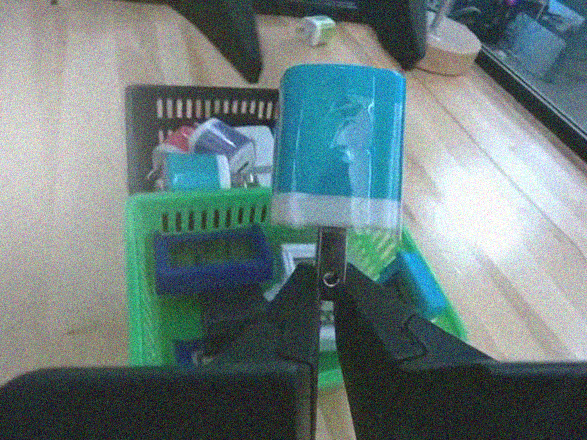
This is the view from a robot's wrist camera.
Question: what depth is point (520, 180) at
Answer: Looks like 0.399 m.

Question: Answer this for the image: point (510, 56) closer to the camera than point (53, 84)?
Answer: No

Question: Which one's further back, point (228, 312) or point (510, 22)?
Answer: The more distant is point (510, 22).

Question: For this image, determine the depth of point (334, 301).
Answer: It's about 0.094 m away.

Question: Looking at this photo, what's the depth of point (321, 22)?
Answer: Its depth is about 0.487 m.

